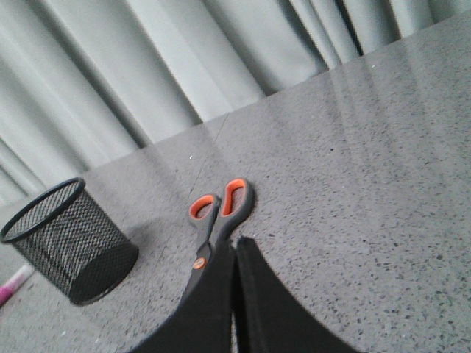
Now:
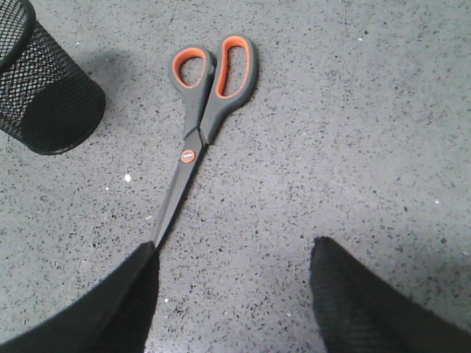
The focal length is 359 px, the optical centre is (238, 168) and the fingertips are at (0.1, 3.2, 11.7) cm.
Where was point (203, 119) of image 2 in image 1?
[211, 234]
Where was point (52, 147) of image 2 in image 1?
[91, 294]
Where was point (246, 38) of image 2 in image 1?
[243, 178]
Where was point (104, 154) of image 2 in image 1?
[132, 289]
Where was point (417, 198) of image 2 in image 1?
[403, 233]
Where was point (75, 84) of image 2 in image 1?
[118, 247]
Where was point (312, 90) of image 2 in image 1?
[297, 193]
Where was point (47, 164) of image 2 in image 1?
[85, 311]
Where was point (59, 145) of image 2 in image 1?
[97, 292]
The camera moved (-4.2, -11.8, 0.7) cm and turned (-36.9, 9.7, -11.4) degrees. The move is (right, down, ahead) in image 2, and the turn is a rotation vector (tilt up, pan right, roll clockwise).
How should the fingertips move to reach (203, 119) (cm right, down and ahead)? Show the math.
Same point in image 1: (211, 234)
Lens distortion: small
With the camera's turn undone = (211, 234) rotated by (36.9, -9.7, 11.4) degrees = (152, -27)
Parallax in y = -27 − 119 = -146 px
Pixels from centre = -27 − 168 = -195 px
Depth = (focal length × move down − pixels from centre × move ahead) / parallax = (359 × (-11.8) − (-195) × 0.7) / (-146) = (-4236.2 − (-136.5)) / (-146) = -4099.7 / (-146) = 28.1 cm
Right of the camera = (x − centre x) × depth / focal length = (203 − 238) × 28.1 / 359 = -2.7 cm
Down from the camera = (y − centre y) × depth / focal length = (119 − 168) × 28.1 / 359 = -3.8 cm
Offset = (right, down, depth) − fingertips = (-2.7, -3.8, 28.1) − (0.1, 3.2, 11.7) = (-2.8, -7.0, 16.4) cm
Between the fingers? no
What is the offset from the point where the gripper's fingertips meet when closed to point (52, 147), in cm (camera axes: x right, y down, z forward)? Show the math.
Same point in image 1: (91, 294)
Lens distortion: small
With the camera's turn undone = (91, 294) rotated by (36.9, -9.7, 11.4) degrees = (9, 13)
Parallax in y = 13 − 147 = -134 px
Pixels from centre = 13 − 168 = -155 px
Depth = (focal length × move down − pixels from centre × move ahead) / parallax = (359 × (-11.8) − (-155) × 0.7) / (-134) = (-4236.2 − (-108.5)) / (-134) = -4127.7 / (-134) = 30.8 cm
Right of the camera ≈ -15.7 cm
Down from the camera ≈ -1.8 cm
Offset = (right, down, depth) − fingertips = (-15.7, -1.8, 30.8) − (0.1, 3.2, 11.7) = (-15.8, -5.0, 19.1) cm
Between the fingers? no
